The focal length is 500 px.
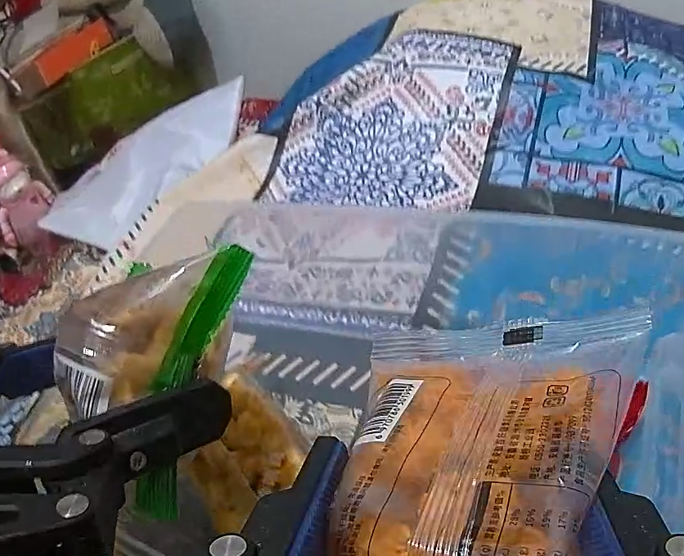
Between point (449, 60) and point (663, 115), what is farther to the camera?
point (449, 60)

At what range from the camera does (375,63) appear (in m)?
0.414

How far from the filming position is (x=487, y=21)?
0.425 m

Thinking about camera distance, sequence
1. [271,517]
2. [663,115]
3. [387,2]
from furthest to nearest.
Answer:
[387,2], [663,115], [271,517]

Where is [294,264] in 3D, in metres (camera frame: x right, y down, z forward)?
(-0.029, -0.008, 0.310)

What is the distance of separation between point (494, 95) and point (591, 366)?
0.315 metres

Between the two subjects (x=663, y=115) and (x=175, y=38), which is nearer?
(x=663, y=115)

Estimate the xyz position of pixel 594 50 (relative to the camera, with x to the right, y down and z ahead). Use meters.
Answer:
(0.210, -0.209, 0.375)

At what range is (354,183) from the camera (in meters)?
0.385

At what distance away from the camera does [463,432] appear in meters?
0.102

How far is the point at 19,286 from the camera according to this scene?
2.550ft

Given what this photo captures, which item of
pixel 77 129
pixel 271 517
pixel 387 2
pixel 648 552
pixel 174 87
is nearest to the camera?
pixel 648 552

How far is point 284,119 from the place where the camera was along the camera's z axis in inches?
16.24

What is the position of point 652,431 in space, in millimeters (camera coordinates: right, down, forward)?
(121, 60, 166)

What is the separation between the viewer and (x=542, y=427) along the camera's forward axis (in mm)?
96

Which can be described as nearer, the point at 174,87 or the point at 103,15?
the point at 103,15

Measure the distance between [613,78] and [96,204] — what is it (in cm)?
84.6

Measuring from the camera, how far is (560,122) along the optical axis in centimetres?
35.0

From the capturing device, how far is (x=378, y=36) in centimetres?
49.2

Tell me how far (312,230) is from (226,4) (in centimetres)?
140.1

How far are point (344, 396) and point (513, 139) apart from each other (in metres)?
0.237

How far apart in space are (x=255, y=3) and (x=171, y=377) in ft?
4.950

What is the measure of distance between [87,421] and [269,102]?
2.590 ft
